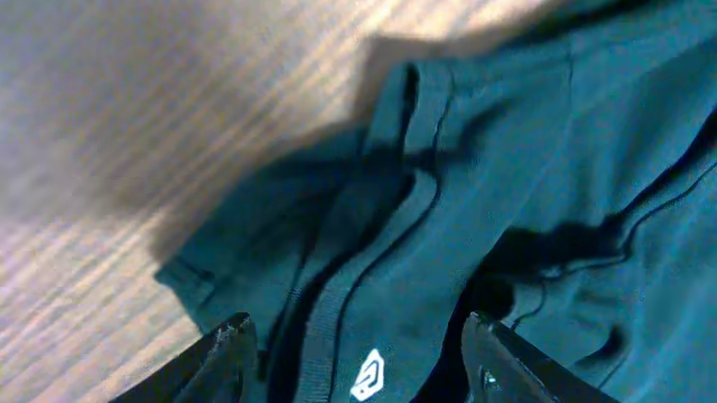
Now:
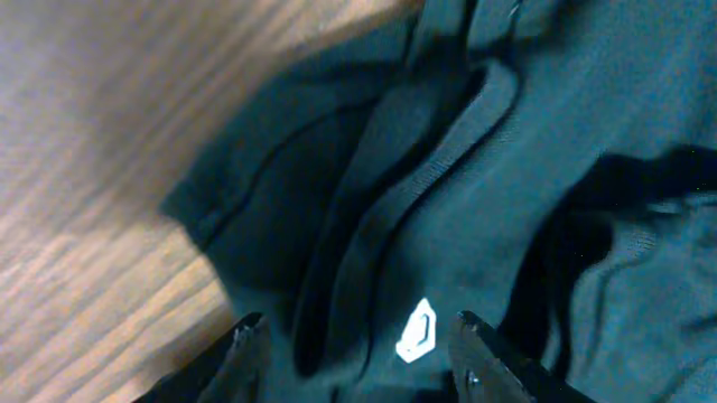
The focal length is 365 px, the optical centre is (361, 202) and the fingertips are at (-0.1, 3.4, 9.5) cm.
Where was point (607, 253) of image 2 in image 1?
[511, 309]
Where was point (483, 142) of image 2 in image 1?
[413, 228]
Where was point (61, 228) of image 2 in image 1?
[59, 294]
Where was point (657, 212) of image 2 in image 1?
[544, 275]
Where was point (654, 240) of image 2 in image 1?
[542, 296]
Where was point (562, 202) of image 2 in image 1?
[481, 265]
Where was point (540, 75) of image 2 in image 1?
[452, 179]
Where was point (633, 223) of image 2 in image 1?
[527, 285]
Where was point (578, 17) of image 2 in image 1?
[479, 138]
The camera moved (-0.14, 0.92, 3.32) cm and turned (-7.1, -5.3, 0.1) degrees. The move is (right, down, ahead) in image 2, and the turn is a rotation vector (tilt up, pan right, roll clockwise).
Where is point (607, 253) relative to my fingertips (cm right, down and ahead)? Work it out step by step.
Same point in image 1: (511, 309)
Lens distortion: small
With the camera's turn undone = (511, 309) rotated by (7.1, 5.3, -0.1) degrees = (547, 265)
Parallax in x = 547 − 607 = -60 px
Pixels from centre = 547 − 361 = 186 px
Depth = (focal length × move right − pixels from centre × move ahead) / parallax = (365 × (-0.14) − 186 × 3.32) / (-60) = (-51.1 − 617.52) / (-60) = -668.62 / (-60) = 11.1 cm
Right of the camera ≈ 7.6 cm
Down from the camera ≈ 1.6 cm
From the fingertips = (right, down, depth) − fingertips = (7.6, 1.6, 11.1) − (-0.1, 3.4, 9.5) = (7.7, -1.8, 1.6) cm
Between the fingers? no
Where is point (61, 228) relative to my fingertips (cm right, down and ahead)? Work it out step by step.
Same point in image 1: (59, 294)
Lens distortion: small
With the camera's turn undone = (59, 294) rotated by (7.1, 5.3, -0.1) degrees = (118, 243)
Parallax in x = 118 − 61 = 57 px
Pixels from centre = 118 − 361 = -243 px
Depth = (focal length × move right − pixels from centre × move ahead) / parallax = (365 × (-0.14) − (-243) × 3.32) / 57 = (-51.1 − (-806.76)) / 57 = 755.66 / 57 = 13.3 cm
Right of the camera ≈ -11.1 cm
Down from the camera ≈ 1.0 cm
From the fingertips = (right, down, depth) − fingertips = (-11.1, 1.0, 13.3) − (-0.1, 3.4, 9.5) = (-11.0, -2.4, 3.8) cm
Between the fingers? no
